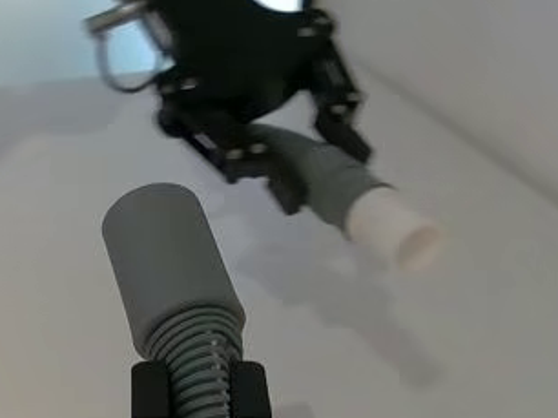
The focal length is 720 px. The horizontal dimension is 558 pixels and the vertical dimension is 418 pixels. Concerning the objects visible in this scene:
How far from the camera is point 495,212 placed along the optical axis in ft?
1.96

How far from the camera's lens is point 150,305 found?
17.6 cm

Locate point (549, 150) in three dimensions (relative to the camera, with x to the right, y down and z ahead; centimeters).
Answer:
(22.0, -4.6, 64.1)

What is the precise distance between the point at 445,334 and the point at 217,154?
0.23 m

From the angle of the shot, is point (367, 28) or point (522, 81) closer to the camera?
point (522, 81)

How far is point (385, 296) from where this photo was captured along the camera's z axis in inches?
19.41

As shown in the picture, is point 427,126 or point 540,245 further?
point 427,126

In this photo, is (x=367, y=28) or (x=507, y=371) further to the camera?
(x=367, y=28)

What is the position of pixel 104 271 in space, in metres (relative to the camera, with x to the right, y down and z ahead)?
(-0.122, 0.043, 0.490)

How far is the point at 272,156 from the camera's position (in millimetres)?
297

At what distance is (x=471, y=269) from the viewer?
527 millimetres

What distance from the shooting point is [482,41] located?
696 millimetres

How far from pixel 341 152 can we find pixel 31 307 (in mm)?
252

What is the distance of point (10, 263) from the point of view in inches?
19.18

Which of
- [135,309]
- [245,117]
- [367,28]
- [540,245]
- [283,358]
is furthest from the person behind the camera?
[367,28]

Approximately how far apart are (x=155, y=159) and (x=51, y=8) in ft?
1.15

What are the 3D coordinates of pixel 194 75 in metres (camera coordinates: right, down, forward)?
(-0.036, -0.055, 0.309)

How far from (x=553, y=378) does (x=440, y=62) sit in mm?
409

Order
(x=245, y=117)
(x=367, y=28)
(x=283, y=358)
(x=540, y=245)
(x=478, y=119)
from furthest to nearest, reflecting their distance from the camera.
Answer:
(x=367, y=28) → (x=478, y=119) → (x=540, y=245) → (x=283, y=358) → (x=245, y=117)

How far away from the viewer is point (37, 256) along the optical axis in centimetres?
49.8

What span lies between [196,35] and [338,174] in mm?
91

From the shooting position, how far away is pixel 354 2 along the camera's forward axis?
907 millimetres

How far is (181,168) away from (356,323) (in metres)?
0.23
